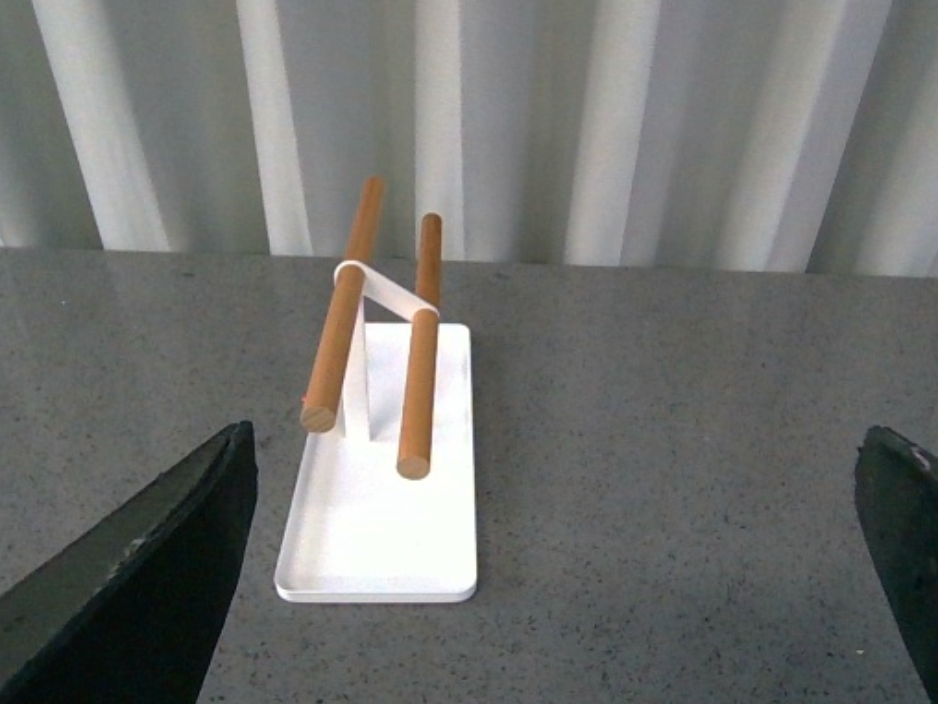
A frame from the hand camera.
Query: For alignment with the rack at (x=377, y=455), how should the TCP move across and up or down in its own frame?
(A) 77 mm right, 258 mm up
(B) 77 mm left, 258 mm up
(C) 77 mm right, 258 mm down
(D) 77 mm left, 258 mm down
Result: D
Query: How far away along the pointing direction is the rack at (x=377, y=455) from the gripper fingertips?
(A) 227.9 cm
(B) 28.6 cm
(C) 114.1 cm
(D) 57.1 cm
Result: B
